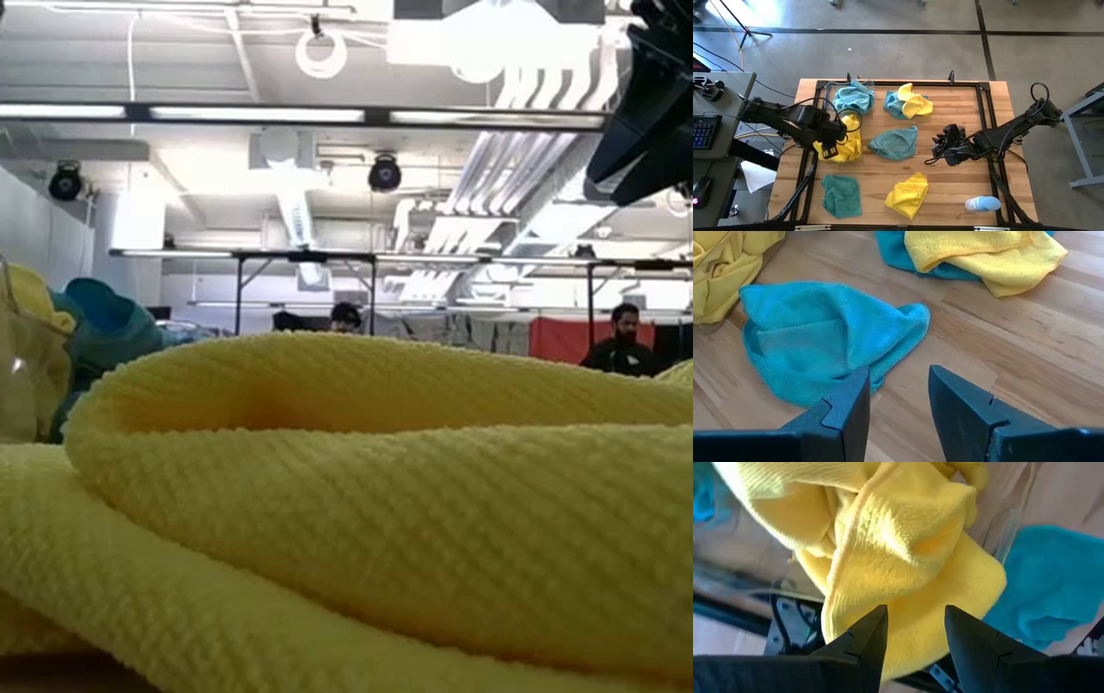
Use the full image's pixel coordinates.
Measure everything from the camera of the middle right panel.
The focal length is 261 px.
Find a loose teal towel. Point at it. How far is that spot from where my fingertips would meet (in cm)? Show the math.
Where the fingertips would meet: pixel (903, 375), depth ≈ 10.9 cm
Loose teal towel: pixel (820, 339), depth ≈ 31.1 cm
Ahead = object depth - fingertip depth = 31.1 - 10.9 = 20.2 cm
Right of the fingertips ≈ -7.9 cm
Down from the fingertips ≈ -0.9 cm
Distance = √(ahead² + right² + down²) = √(20.2² + (-7.9)² + (-0.9)²) = 21.7 cm
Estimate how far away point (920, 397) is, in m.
0.269
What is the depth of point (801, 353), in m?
0.312
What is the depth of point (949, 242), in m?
0.298
